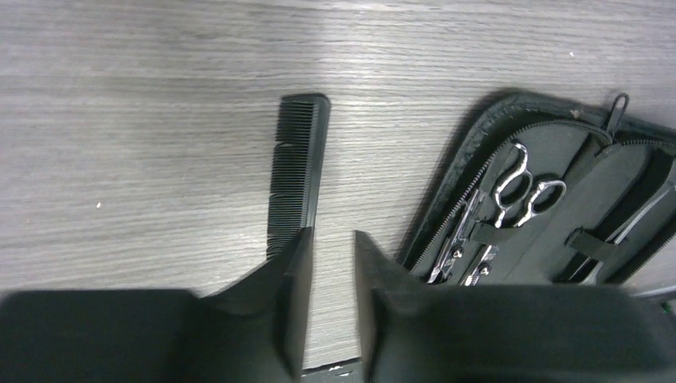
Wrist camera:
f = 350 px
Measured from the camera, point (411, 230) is 211 millimetres away.
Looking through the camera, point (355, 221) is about 191 millimetres away.
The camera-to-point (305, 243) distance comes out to 128 millimetres.
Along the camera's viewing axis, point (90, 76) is 113 millimetres out.
